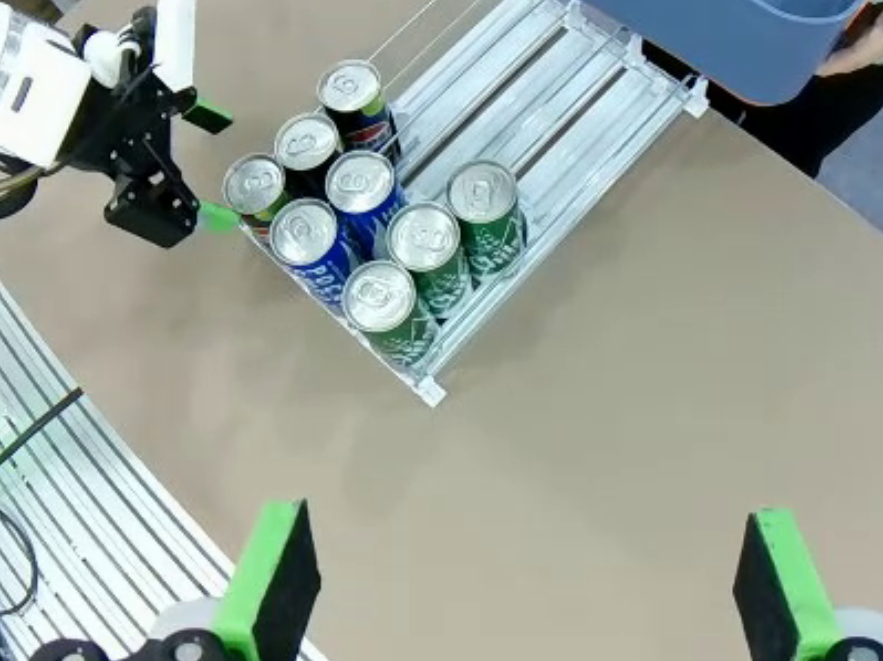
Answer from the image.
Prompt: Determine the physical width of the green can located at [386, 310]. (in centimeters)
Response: Just about 5 cm.

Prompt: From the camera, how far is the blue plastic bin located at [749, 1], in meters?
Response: Maybe 0.43 m.

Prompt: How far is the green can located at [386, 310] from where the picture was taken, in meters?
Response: It's roughly 0.54 m from the lens.

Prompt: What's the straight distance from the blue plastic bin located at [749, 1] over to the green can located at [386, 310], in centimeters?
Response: approx 31 cm

